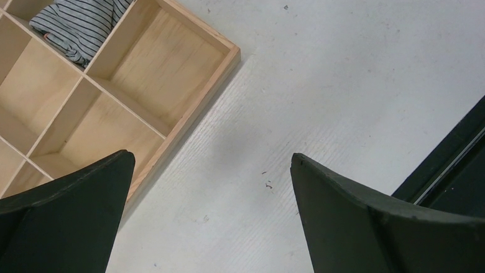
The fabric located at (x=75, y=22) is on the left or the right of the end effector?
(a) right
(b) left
(b)
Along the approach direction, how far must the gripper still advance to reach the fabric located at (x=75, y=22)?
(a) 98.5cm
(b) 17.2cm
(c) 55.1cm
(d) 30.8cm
(b)
